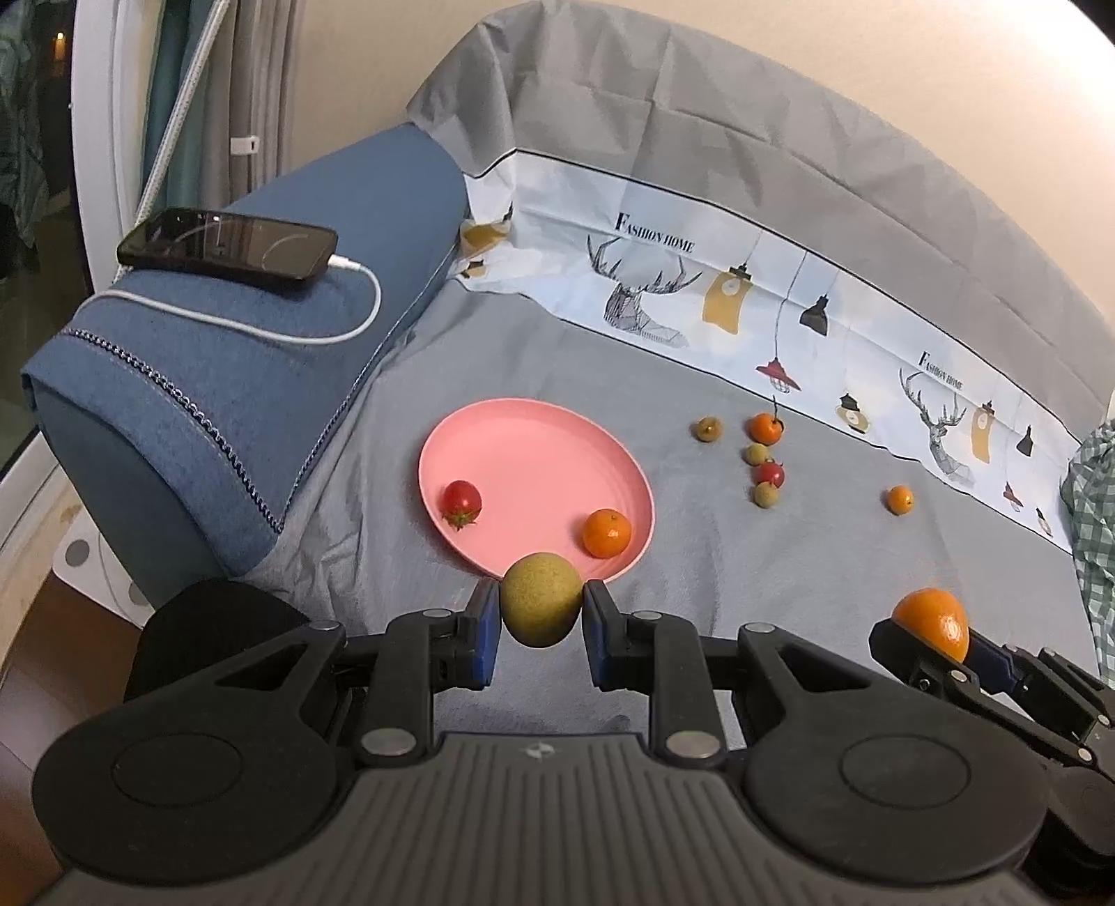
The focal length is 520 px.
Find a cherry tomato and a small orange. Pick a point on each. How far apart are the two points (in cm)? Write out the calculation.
Cherry tomato: pixel (460, 501), depth ≈ 38.3 cm
Small orange: pixel (606, 533), depth ≈ 39.9 cm
Gap across the image ≈ 11.3 cm
Depth gap = 39.9 - 38.3 = 1.6 cm
Distance = sqrt(gap across the image^2 + depth gap^2) = sqrt(11.3^2 + 1.6^2) = 11.4 cm
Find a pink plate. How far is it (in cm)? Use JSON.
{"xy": [529, 459], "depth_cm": 45.8}
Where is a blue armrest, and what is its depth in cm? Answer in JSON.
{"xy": [208, 389], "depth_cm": 23.9}
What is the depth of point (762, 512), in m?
0.507
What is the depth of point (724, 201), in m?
0.654
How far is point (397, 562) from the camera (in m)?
0.351
